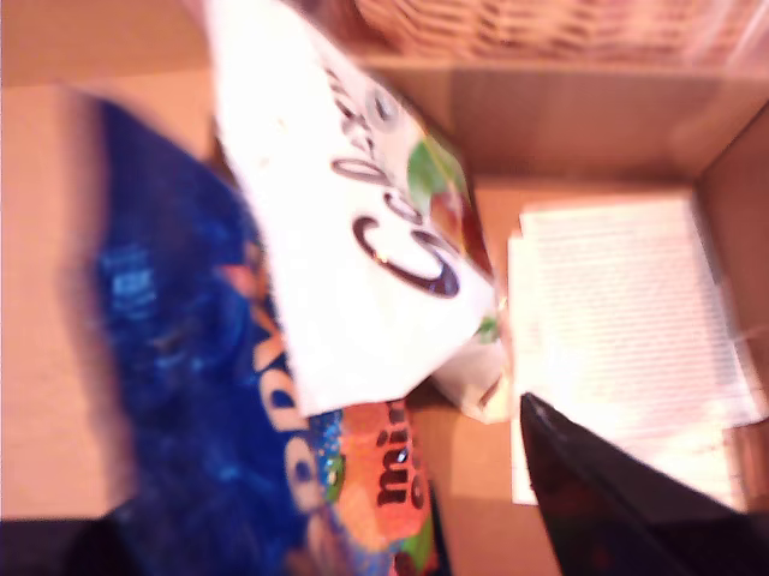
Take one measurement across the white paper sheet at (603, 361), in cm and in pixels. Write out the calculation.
True span ~ 9.6 cm
Opposite edges: (516, 370), (746, 347)
Apparent span = sqrt((746 - 516)**2 + (370 - 347)**2) = 231 px
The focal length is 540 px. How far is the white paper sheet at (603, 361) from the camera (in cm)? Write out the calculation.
Depth = focal length * true span / apparent span = 540 * 9.6 / 231 = 22.4 cm
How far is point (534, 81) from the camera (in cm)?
20.2
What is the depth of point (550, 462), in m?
0.110
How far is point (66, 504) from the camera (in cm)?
19.3
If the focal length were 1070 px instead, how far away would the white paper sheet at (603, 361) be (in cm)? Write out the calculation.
Depth = focal length * true span / apparent span = 1070 * 9.6 / 231 = 44.5 cm
